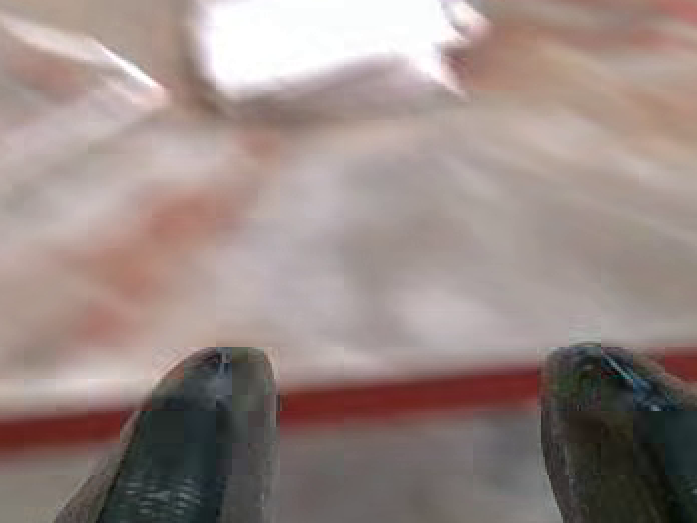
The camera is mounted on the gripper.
- Less than 15 cm between the lens and the surface at column 189, row 89? (Y/N)
= N
- Okay, the surface at column 339, row 245 versus the surface at column 511, row 347: which one's closer to the camera?
= surface at column 511, row 347
- I'd like the distance from the camera to the surface at column 255, row 89. (in centimetres)
= 28.0
- Is the surface at column 341, row 59 at less than 65 cm from the camera? (Y/N)
= Y
